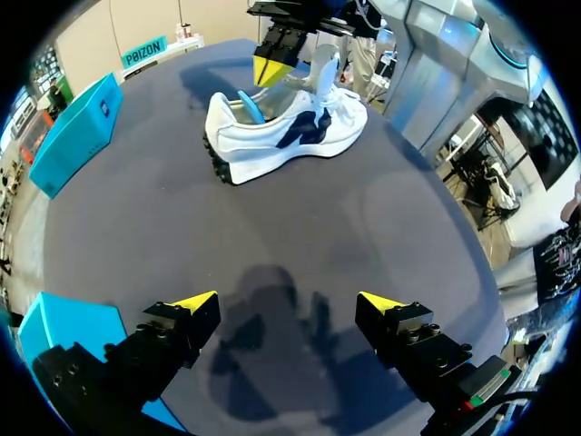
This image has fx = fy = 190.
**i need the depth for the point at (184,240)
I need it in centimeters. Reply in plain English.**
In this image, the depth of the point at (184,240) is roughly 22.7 cm.

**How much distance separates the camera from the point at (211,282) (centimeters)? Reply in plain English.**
The point at (211,282) lies at roughly 21.0 cm from the camera.

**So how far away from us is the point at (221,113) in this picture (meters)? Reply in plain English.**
From the viewpoint of this photo, the point at (221,113) is 0.177 m away.

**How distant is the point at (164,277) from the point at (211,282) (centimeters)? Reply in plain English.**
The point at (211,282) and the point at (164,277) are 6.9 cm apart.

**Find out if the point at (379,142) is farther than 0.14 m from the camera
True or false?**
True.

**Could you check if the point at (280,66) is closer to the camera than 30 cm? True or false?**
True.

